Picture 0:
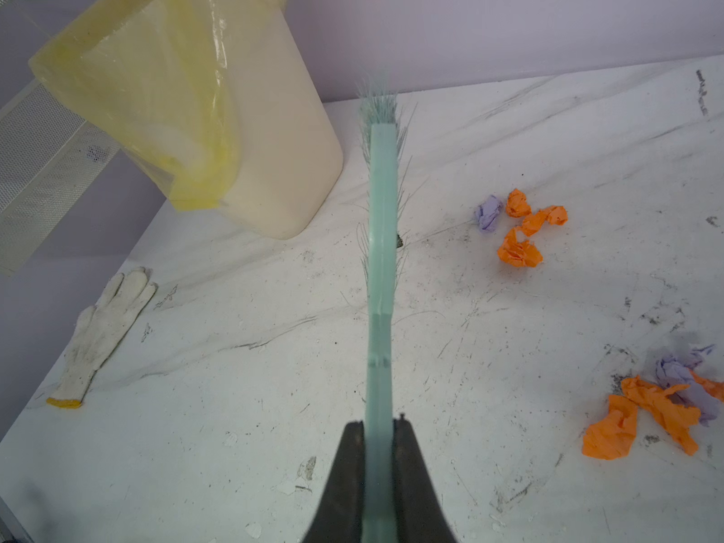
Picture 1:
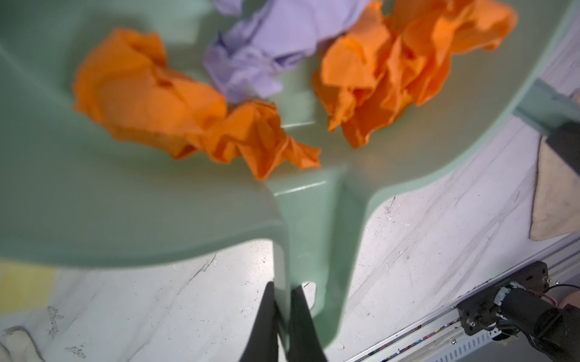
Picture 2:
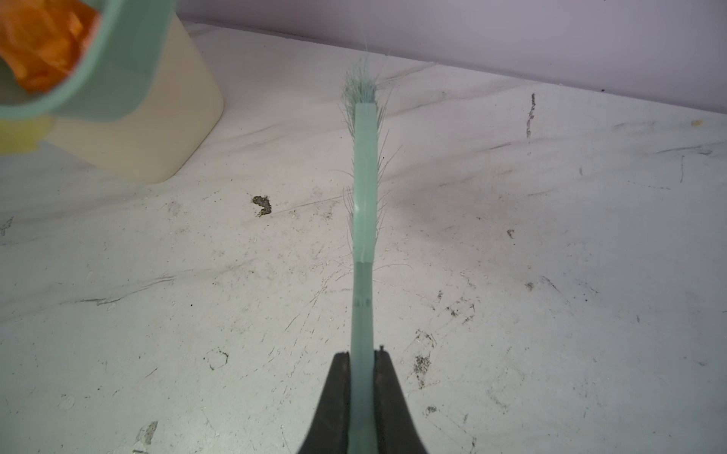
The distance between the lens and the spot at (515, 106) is 34.8 centimeters.
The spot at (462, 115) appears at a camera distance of 35.0 centimeters.
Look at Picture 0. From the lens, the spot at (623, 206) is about 29.4 centimeters away.
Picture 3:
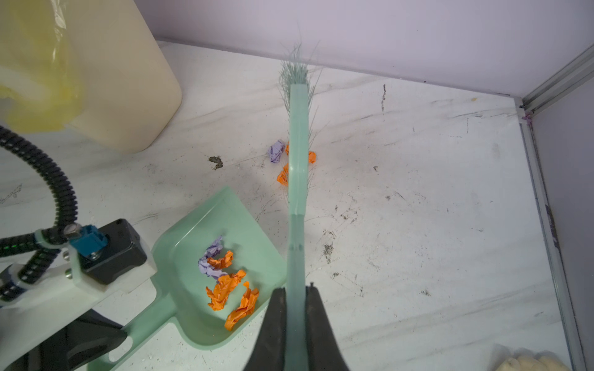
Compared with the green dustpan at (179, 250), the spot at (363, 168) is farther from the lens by 11.3 centimeters.
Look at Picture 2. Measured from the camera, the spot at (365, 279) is 9.3 centimeters away.
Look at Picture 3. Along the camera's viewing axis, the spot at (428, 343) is 29.5 centimeters out.
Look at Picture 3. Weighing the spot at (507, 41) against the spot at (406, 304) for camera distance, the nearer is the spot at (406, 304).
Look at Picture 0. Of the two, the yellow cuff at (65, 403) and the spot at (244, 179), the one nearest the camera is the spot at (244, 179).
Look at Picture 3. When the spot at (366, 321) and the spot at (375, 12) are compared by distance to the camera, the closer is the spot at (366, 321).
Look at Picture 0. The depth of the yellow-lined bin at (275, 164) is 36.7 centimeters.
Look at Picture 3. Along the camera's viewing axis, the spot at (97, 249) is 14.5 centimeters out.
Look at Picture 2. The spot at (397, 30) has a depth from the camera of 39.4 centimeters.
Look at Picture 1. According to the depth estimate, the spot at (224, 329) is 32.2 centimeters from the camera.
